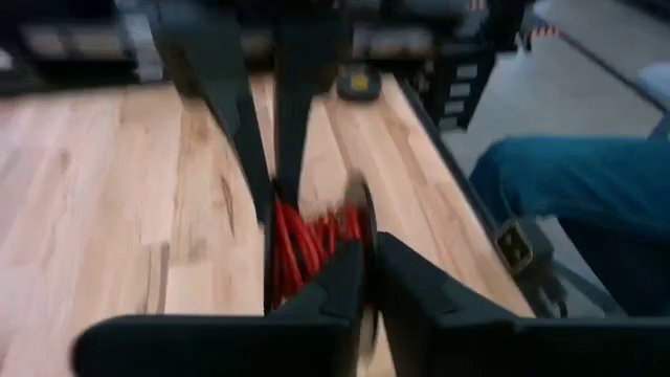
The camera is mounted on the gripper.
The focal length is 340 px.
What is the projected distance from the fingertips to the red coil at <309, 241> along the approach direction? A rough figure will do.

~11 mm

Does the red coil at <309, 241> appear on the left or right relative to the tool tip?

left

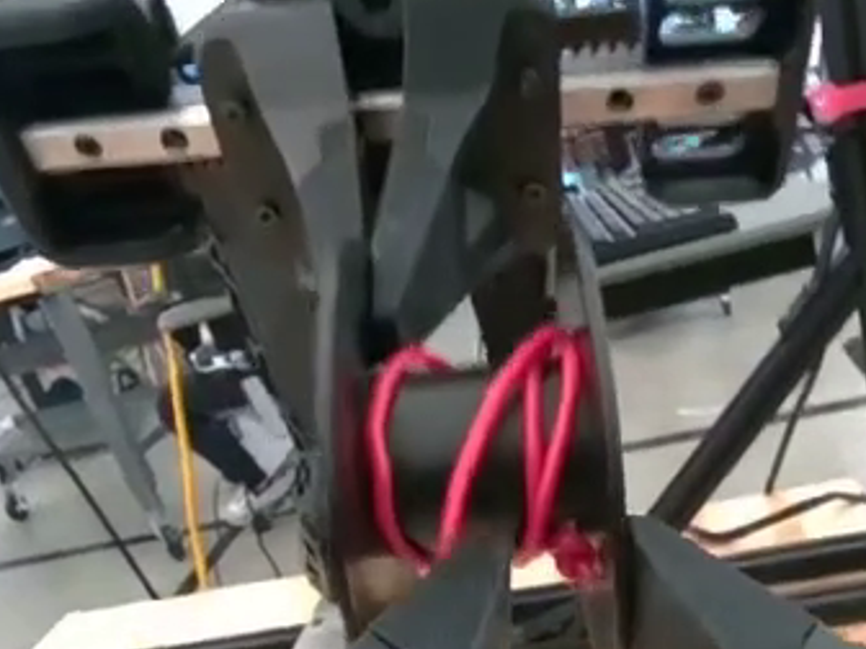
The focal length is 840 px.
What is the projected distance from the fingertips to the short dark cylinder at <503, 477> along the approach direction? A rough figure will do.

~6 mm

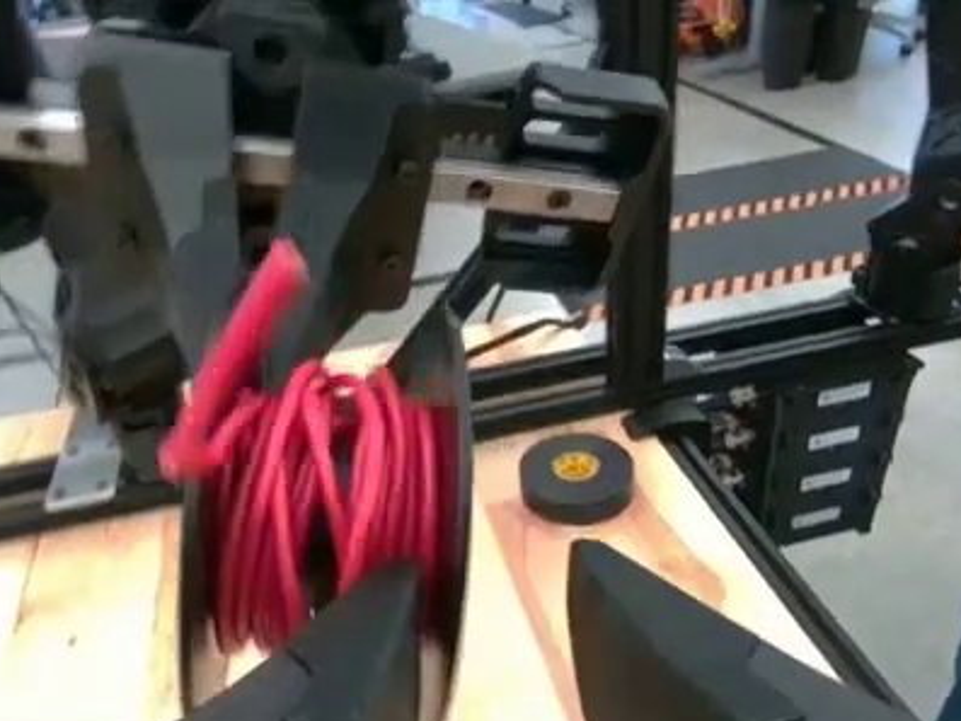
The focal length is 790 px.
What is the projected distance from the fingertips to the tape roll at <579, 475> along the approach direction? A rough figure will do.

~397 mm

